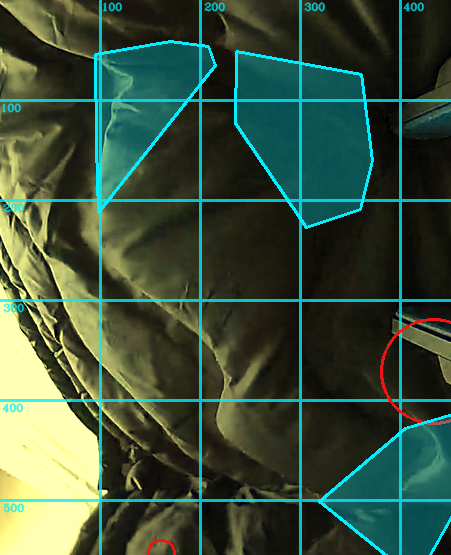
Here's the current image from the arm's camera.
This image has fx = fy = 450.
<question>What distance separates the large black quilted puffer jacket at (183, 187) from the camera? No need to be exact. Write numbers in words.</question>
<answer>One hundred five millimetres</answer>
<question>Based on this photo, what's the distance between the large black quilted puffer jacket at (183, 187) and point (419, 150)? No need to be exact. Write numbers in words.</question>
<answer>Fifty-nine millimetres</answer>
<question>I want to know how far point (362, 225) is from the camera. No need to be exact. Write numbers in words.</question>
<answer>One hundred six millimetres</answer>
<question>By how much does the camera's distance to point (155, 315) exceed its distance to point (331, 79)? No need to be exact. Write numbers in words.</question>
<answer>Forty-eight millimetres</answer>
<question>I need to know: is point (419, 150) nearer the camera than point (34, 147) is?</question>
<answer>Yes</answer>
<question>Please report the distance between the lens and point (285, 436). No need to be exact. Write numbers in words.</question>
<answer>One hundred thirty-two millimetres</answer>
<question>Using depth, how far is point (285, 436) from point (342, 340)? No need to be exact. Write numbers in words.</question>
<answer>Thirty-nine millimetres</answer>
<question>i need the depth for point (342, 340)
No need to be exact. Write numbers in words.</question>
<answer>One hundred fifteen millimetres</answer>
